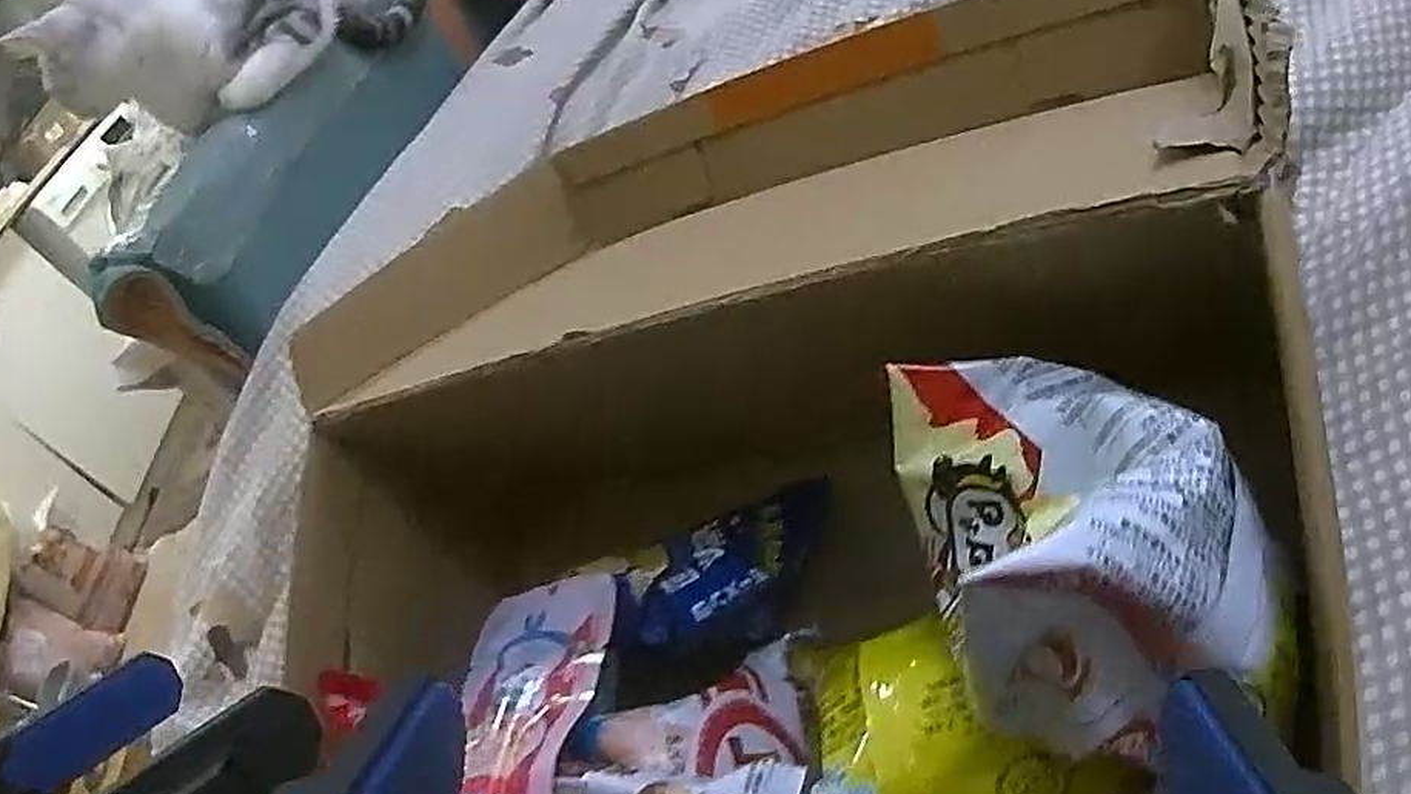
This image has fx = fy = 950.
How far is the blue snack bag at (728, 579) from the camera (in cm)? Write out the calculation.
Physical size: about 3.7 cm
Endpoints: (706, 523), (754, 643)
Size in the image = sqrt((754 - 706)^2 + (643 - 523)^2) = 129 px
Distance = focal length * physical size / size in the image = 950 * 3.7 / 129 = 27.2 cm
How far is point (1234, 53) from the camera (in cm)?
19.1
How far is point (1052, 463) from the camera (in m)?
0.171
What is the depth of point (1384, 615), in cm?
22.1
